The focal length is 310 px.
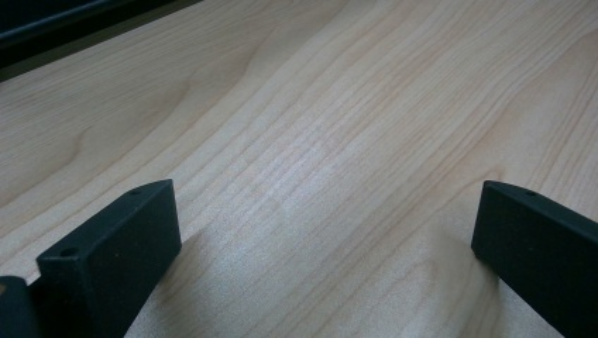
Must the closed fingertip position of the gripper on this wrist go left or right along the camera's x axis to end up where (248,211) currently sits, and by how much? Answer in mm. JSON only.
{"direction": "left", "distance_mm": 23}

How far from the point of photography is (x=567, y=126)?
104 millimetres

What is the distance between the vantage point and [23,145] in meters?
0.093

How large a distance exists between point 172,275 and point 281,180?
3.7 cm

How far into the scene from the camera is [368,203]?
0.085m

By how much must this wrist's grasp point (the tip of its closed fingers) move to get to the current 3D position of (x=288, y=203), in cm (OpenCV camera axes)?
(-1.3, 0.2, -2.9)

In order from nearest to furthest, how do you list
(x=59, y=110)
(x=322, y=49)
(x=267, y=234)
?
(x=267, y=234)
(x=59, y=110)
(x=322, y=49)

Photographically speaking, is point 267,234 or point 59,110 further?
point 59,110

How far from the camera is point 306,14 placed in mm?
144

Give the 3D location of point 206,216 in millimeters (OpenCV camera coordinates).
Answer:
(-25, 12, 81)

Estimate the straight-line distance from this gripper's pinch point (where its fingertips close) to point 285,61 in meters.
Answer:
0.054

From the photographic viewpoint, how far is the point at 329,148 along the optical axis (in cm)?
9.6

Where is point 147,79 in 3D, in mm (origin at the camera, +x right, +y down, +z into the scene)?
(-57, -34, 114)

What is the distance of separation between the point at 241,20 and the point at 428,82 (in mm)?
87

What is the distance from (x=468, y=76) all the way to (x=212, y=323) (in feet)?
0.399

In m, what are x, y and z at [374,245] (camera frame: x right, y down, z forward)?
(0.019, 0.019, 0.077)

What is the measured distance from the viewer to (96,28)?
0.130m

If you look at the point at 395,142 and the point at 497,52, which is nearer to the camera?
the point at 395,142

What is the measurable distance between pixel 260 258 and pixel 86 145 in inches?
2.62

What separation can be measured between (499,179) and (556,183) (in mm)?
17

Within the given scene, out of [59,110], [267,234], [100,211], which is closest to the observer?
[100,211]

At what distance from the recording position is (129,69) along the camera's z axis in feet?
0.384

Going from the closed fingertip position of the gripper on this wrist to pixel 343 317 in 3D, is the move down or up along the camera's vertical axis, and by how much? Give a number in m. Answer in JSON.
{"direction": "down", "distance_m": 0.025}

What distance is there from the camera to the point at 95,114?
0.102 metres

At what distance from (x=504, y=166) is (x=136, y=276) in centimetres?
10.2

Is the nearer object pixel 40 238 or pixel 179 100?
pixel 40 238

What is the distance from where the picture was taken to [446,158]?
0.094 meters
